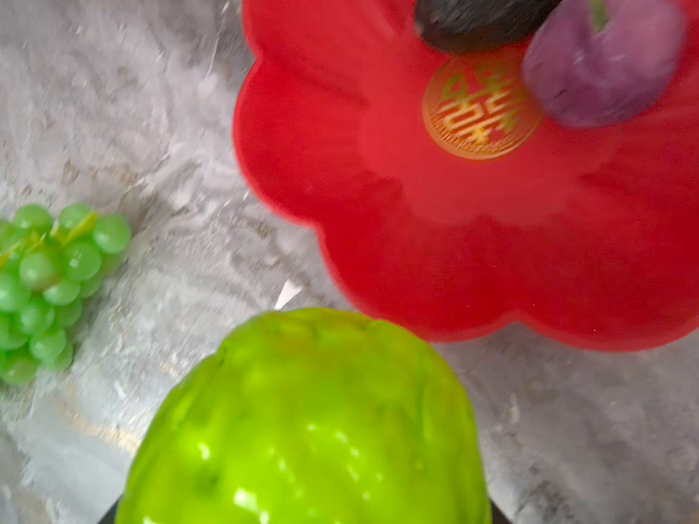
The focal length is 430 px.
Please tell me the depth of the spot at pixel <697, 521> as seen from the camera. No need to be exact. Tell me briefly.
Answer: Roughly 206 mm.
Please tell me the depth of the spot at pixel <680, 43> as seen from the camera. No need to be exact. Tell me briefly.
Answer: Roughly 195 mm.
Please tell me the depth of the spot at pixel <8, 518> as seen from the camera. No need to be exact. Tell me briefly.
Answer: Roughly 230 mm.
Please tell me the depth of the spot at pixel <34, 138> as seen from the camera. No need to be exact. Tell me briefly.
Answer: Roughly 275 mm.
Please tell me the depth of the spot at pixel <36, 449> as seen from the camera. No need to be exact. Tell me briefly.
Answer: Roughly 236 mm.
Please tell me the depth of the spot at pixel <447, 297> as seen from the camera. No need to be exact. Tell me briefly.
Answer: Roughly 192 mm.
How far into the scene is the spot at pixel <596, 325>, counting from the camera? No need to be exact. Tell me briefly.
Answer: Its depth is about 177 mm.
